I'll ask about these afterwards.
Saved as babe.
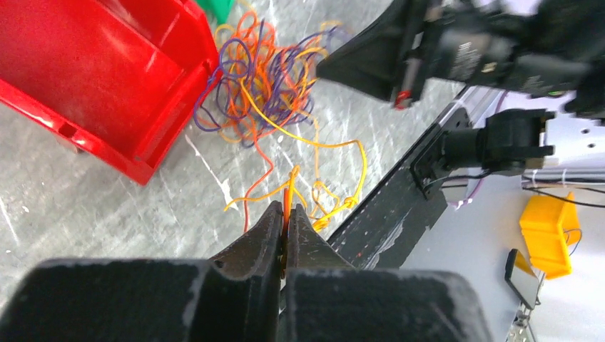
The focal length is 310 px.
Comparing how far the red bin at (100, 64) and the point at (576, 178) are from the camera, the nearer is the red bin at (100, 64).
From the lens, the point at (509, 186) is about 68 cm away.
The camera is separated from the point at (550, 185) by 69 cm.
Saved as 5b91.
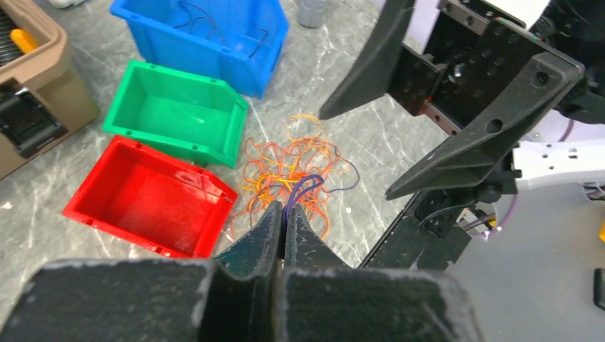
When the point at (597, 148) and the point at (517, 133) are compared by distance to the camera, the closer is the point at (517, 133).
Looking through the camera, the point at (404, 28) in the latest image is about 24 cm away.
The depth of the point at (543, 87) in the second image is 17 cm.
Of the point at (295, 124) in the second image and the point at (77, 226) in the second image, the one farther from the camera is the point at (295, 124) in the second image.
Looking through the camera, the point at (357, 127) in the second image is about 59 cm away.
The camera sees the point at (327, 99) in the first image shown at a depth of 38 cm.
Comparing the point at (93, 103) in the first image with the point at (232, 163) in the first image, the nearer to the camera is the point at (93, 103) in the first image.
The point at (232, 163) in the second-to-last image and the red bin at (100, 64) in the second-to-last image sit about 14 cm from each other.
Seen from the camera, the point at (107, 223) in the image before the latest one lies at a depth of 24 cm.
